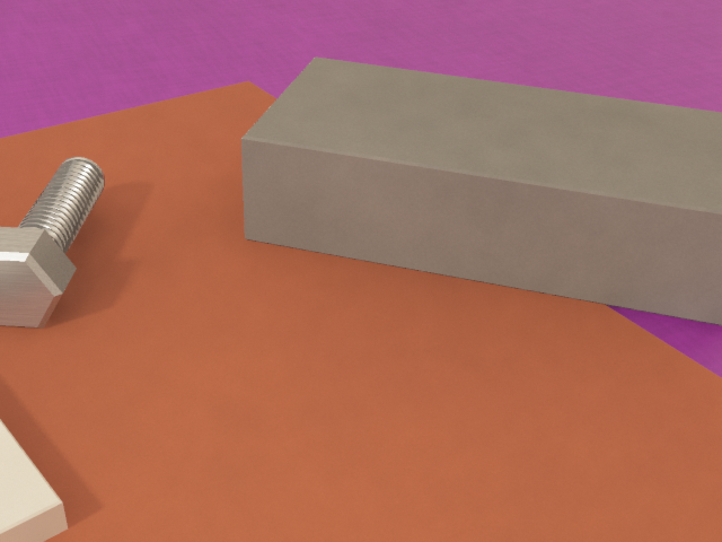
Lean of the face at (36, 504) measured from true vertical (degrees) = 89 degrees
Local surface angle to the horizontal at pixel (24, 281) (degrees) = 90 degrees
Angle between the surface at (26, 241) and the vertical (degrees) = 90 degrees
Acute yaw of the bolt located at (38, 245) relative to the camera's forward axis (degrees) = 1 degree
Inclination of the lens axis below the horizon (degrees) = 33 degrees
